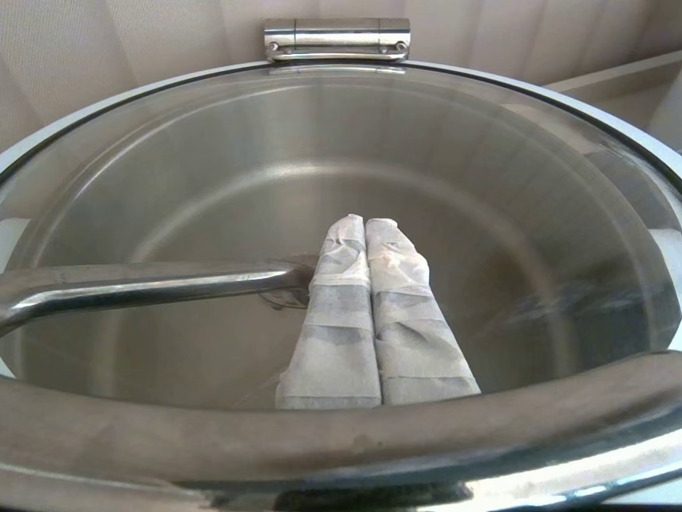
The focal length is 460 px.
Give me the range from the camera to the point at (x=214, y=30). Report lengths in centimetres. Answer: 31.6 centimetres
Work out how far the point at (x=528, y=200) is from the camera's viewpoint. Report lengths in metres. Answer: 0.235 metres
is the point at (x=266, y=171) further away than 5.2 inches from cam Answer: Yes
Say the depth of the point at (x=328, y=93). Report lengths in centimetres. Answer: 27.9 centimetres
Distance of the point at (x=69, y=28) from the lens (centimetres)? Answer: 28.3 centimetres
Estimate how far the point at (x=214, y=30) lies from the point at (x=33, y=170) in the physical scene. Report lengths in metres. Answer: 0.186 metres
